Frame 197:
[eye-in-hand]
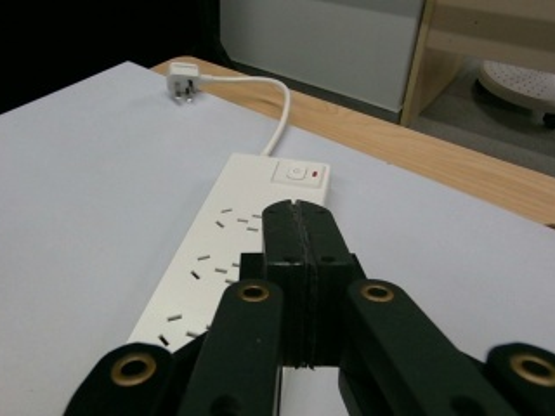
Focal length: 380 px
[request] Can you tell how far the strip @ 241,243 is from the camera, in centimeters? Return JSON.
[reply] {"answer_cm": 24.5}
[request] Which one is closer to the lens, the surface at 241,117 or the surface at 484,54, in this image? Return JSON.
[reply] {"answer": "surface at 241,117"}
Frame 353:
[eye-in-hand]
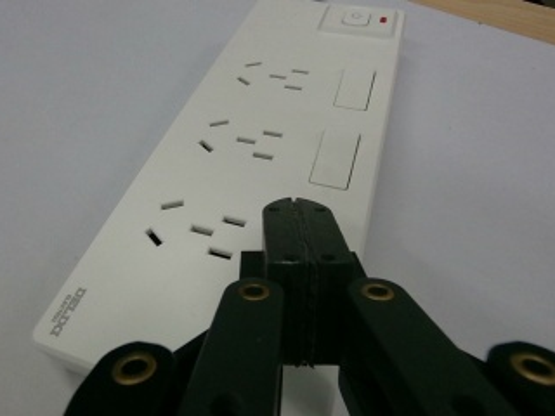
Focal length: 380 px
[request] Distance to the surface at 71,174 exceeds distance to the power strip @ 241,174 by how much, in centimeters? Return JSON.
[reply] {"answer_cm": 3.6}
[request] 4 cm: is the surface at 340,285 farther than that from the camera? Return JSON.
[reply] {"answer": true}
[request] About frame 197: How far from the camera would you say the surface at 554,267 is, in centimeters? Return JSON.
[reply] {"answer_cm": 25.7}
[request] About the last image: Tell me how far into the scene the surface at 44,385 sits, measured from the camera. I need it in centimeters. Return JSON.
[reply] {"answer_cm": 11.6}
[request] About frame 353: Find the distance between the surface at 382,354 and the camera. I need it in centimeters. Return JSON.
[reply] {"answer_cm": 5.6}
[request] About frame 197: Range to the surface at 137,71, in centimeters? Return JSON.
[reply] {"answer_cm": 50.9}
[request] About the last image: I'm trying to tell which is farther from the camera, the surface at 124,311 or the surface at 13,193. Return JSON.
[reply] {"answer": "surface at 13,193"}
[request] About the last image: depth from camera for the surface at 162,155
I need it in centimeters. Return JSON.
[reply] {"answer_cm": 14.5}
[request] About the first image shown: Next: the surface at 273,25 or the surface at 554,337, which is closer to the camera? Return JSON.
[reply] {"answer": "surface at 554,337"}
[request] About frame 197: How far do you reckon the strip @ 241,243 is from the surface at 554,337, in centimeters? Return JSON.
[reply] {"answer_cm": 19.0}
